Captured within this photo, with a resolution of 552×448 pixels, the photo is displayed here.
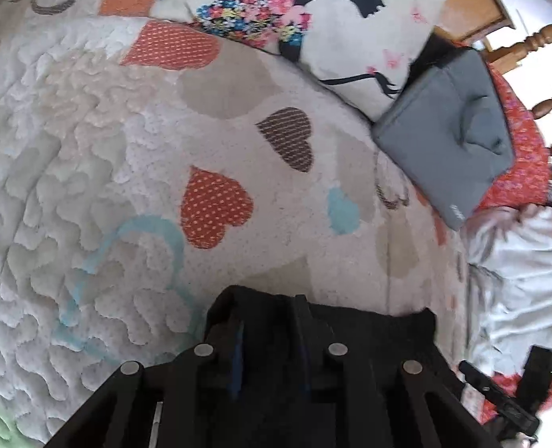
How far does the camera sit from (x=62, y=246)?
0.328ft

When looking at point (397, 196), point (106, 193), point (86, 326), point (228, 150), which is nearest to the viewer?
point (86, 326)

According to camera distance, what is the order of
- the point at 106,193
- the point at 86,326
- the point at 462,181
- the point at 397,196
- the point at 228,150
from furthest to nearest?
the point at 462,181
the point at 397,196
the point at 228,150
the point at 106,193
the point at 86,326

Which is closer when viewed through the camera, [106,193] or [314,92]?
[106,193]

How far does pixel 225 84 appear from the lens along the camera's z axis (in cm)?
20.8

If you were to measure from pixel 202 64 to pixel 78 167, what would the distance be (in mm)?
153

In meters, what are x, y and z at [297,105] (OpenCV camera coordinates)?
(0.026, -0.138, 0.262)

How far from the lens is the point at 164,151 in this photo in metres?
0.159

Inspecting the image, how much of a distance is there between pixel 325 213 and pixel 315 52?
0.198m

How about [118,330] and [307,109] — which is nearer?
[118,330]

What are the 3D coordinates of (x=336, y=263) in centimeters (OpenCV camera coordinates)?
(5.8, 3.7, 23.0)

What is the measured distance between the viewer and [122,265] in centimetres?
12.2

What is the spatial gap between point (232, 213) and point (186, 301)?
73mm

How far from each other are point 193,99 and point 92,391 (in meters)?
0.225

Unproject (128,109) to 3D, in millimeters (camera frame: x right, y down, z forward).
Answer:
(-109, -88, 146)

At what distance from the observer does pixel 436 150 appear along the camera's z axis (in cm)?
36.2

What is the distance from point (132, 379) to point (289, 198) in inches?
7.37

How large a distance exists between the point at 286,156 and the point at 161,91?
5.15 inches

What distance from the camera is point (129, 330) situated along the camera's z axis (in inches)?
4.38

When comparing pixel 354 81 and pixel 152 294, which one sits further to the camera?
pixel 354 81

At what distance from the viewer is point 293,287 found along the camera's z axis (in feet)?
0.633

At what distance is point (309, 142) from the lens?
258 millimetres

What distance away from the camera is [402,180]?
1.239 feet
